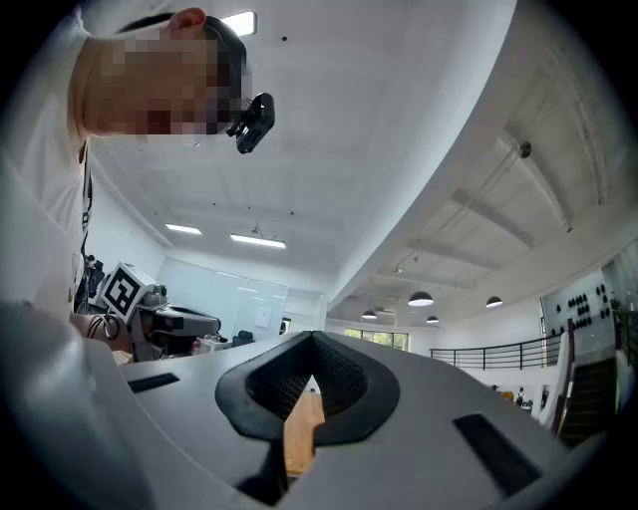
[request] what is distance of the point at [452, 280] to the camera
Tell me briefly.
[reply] Approximately 4.63 metres.
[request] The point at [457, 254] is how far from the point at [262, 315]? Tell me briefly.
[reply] roughly 5.62 metres
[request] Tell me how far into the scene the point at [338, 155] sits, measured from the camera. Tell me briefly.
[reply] 2.12 metres, roughly.
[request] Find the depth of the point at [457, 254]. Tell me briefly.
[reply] It's 3.55 metres away.
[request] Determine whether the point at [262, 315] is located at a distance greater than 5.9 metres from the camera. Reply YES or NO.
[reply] NO
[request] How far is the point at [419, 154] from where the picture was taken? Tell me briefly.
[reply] Estimated at 0.81 metres.
